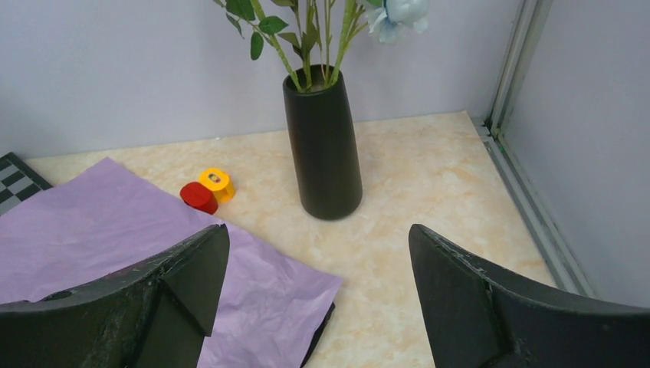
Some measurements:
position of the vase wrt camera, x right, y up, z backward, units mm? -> (-7, 79, -380)
